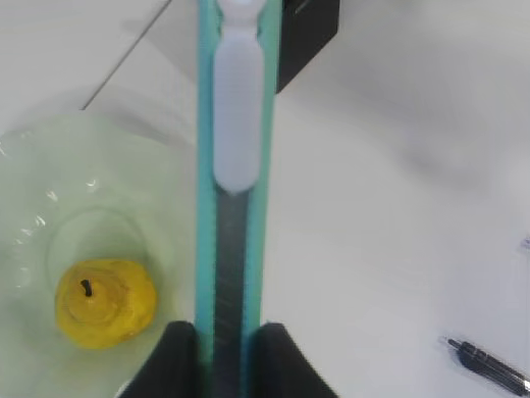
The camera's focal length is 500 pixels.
> Looking at this photo, what's the depth of the yellow pear in inches? Just the number.
13.2
> Looking at the yellow pear, how wide is it in inches? Just the number.
2.8
